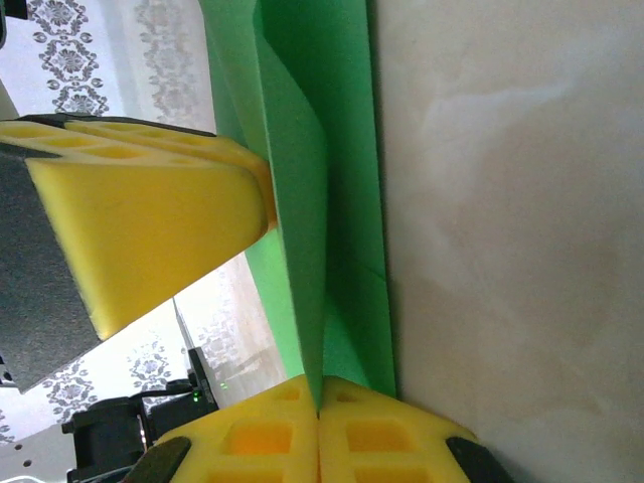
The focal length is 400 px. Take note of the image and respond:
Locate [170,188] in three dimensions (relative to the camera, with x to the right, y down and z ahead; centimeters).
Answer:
(-2.9, -1.1, 7.5)

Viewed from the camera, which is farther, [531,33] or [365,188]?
[365,188]

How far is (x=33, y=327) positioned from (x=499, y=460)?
9.0 cm

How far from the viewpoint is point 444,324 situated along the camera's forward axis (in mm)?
64

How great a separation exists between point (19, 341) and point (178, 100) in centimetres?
19.5

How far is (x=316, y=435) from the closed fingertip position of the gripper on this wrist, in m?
0.029

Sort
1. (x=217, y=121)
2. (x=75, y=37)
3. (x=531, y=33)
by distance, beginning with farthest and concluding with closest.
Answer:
(x=75, y=37) → (x=217, y=121) → (x=531, y=33)

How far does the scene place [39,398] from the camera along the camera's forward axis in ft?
2.105

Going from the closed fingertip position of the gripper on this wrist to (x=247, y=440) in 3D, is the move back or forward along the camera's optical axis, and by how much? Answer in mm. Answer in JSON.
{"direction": "back", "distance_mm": 23}

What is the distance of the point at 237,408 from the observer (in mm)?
73

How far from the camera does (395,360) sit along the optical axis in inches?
3.16

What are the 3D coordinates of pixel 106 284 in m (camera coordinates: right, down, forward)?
(-0.040, 0.007, 0.073)

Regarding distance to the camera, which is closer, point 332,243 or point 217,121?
point 332,243

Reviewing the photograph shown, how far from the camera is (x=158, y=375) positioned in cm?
77.0

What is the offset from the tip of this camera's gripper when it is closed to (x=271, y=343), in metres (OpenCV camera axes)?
(-0.022, 0.006, 0.073)

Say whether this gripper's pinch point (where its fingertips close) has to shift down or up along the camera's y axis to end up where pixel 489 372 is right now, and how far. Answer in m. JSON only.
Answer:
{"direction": "up", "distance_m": 0.017}

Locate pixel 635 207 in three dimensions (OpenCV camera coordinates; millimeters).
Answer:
(29, -4, 36)

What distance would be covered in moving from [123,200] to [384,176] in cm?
4.8

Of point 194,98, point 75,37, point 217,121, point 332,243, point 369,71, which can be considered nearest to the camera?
point 369,71

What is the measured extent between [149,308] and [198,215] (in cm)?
2.1

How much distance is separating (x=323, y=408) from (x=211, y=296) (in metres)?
0.232

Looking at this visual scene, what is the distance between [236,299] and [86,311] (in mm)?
137

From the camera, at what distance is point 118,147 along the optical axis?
0.086 m

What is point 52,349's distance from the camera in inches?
3.21

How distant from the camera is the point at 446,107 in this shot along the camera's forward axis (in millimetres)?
54

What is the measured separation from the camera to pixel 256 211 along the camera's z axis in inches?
3.31
